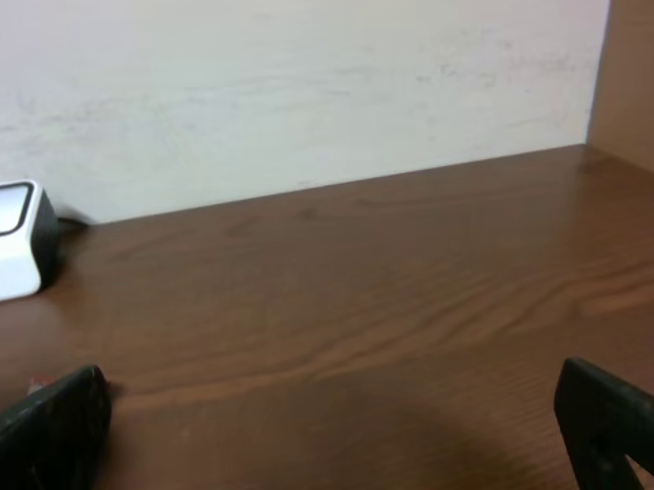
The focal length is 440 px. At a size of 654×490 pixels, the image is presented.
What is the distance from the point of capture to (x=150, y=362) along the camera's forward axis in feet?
1.177

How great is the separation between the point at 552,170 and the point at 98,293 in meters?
0.599

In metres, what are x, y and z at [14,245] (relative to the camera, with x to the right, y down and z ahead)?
(-0.303, 0.001, 0.422)

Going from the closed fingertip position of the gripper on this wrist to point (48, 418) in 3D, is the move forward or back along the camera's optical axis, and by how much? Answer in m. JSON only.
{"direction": "back", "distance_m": 0.020}

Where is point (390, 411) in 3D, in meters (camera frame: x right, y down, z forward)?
(0.043, 0.113, 0.298)

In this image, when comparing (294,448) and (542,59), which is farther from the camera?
(542,59)

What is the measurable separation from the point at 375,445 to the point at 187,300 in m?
0.238

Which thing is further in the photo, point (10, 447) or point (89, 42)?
point (89, 42)

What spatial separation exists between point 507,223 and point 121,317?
41.9 cm

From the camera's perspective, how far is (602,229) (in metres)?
0.476

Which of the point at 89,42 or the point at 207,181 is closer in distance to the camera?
the point at 89,42

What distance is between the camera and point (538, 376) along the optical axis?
31.3 centimetres

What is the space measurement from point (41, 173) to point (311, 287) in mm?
383

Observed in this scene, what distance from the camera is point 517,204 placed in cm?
54.2

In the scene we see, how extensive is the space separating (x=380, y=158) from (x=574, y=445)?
1.887ft

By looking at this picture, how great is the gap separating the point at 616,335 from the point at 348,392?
0.699 feet

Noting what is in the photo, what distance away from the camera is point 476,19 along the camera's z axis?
1.888 feet

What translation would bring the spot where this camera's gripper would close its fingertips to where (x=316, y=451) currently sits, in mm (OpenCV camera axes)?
(-6, 95, 181)

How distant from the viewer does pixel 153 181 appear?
58.1 centimetres

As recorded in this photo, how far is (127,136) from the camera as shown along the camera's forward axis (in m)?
0.547

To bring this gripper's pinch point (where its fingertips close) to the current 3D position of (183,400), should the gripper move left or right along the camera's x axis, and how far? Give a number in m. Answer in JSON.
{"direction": "left", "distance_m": 0.104}

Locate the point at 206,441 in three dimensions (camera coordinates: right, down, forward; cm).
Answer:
(-7.9, 12.9, 28.9)

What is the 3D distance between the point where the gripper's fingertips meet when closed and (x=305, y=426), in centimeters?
21.7

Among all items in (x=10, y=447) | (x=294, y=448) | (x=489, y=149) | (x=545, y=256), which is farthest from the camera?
(x=489, y=149)

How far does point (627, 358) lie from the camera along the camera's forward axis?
0.319 metres

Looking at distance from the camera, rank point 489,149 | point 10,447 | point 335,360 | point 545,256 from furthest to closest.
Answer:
point 489,149 > point 545,256 > point 335,360 > point 10,447

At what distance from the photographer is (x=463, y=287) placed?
0.408 metres
